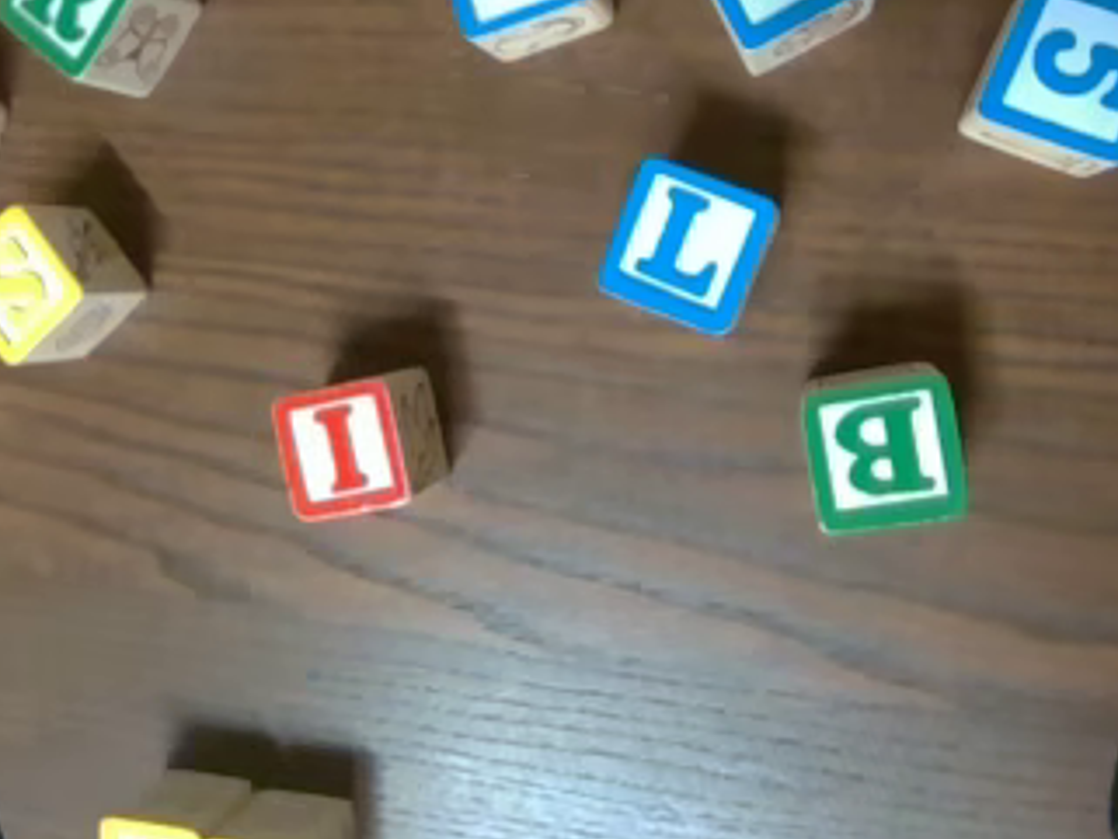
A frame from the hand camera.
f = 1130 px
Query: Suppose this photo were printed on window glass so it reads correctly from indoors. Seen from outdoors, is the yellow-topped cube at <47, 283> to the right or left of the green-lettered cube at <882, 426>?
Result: Right
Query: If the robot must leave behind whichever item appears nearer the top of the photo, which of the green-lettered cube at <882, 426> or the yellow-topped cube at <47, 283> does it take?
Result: The green-lettered cube
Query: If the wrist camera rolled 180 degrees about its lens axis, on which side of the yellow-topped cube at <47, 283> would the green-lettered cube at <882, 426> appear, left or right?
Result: Left
